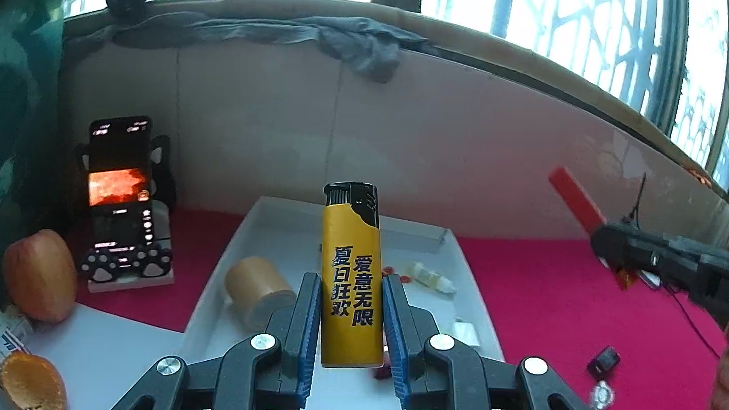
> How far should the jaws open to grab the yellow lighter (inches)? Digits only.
0.9
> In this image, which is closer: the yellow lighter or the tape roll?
yellow lighter
